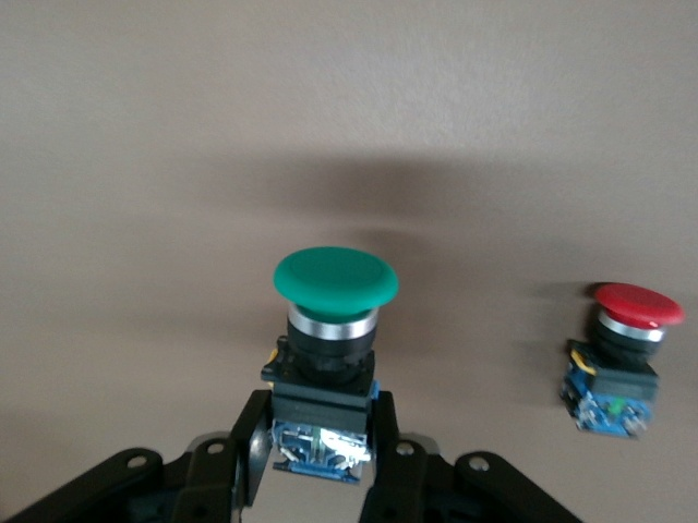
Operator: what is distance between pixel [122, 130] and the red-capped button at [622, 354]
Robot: Somewhere around 299 mm.
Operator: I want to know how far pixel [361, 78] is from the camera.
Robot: The depth is 217 mm.
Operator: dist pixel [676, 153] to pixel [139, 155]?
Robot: About 289 mm.
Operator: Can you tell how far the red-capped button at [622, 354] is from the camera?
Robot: Estimated at 216 mm.
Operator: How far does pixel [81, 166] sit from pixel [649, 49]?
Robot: About 310 mm apart.
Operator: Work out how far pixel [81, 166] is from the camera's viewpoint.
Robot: Roughly 250 mm from the viewpoint.
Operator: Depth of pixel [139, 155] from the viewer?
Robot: Close to 244 mm.
